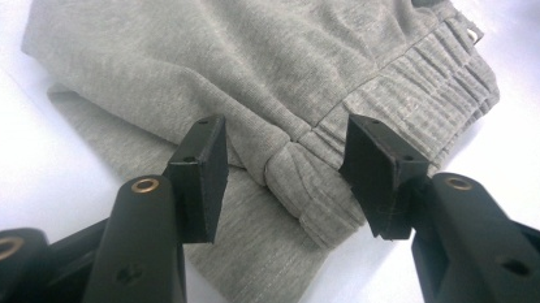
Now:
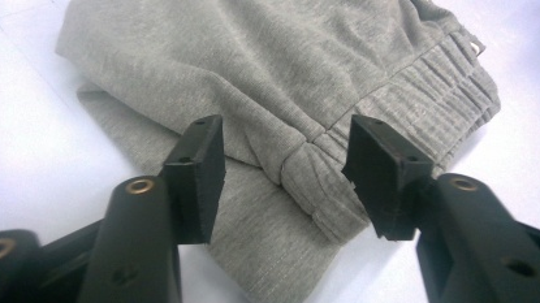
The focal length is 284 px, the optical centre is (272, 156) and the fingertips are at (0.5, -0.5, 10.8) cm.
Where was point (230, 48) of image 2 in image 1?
[207, 42]
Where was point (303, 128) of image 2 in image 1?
[287, 126]
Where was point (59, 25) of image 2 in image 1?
[24, 21]
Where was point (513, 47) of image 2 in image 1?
[513, 33]
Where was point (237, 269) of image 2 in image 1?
[219, 278]
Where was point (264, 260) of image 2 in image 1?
[248, 268]
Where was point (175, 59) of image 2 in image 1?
[150, 55]
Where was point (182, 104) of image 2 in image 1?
[158, 104]
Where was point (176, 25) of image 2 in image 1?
[151, 18]
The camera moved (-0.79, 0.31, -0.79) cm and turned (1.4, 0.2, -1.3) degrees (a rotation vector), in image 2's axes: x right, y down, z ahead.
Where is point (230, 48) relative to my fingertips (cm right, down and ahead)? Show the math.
Same point in image 1: (207, 42)
Lens distortion: small
Without the rotation = (207, 42) rotated by (-1.4, -0.2, 1.3) degrees = (209, 48)
Shift in x = 209 - 230 = -21 px
Pixels from centre = 209 - 272 = -63 px
Depth = (focal length × move right - pixels from centre × move ahead) / shift = (284 × (-0.79) - (-63) × (-0.79)) / (-21) = (-224.36 - 49.77) / (-21) = -274.13 / (-21) = 13.1 cm
Right of the camera = (x - centre x) × depth / focal length = (230 - 272) × 13.1 / 284 = -1.9 cm
Down from the camera = (y - centre y) × depth / focal length = (48 - 156) × 13.1 / 284 = -5.0 cm
Offset = (right, down, depth) - fingertips = (-1.9, -5.0, 13.1) - (0.5, -0.5, 10.8) = (-2.4, -4.5, 2.3) cm
Between the fingers? no
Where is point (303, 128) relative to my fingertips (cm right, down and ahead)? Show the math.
Same point in image 1: (287, 126)
Lens distortion: small
Without the rotation = (287, 126) rotated by (-1.4, -0.2, 1.3) degrees = (287, 133)
Shift in x = 287 - 303 = -16 px
Pixels from centre = 287 - 272 = 15 px
Depth = (focal length × move right - pixels from centre × move ahead) / shift = (284 × (-0.79) - 15 × (-0.79)) / (-16) = (-224.36 - (-11.85)) / (-16) = -212.51 / (-16) = 13.3 cm
Right of the camera = (x - centre x) × depth / focal length = (303 - 272) × 13.3 / 284 = 1.5 cm
Down from the camera = (y - centre y) × depth / focal length = (128 - 156) × 13.3 / 284 = -1.3 cm
Offset = (right, down, depth) - fingertips = (1.5, -1.3, 13.3) - (0.5, -0.5, 10.8) = (1.0, -0.8, 2.5) cm
Between the fingers? no
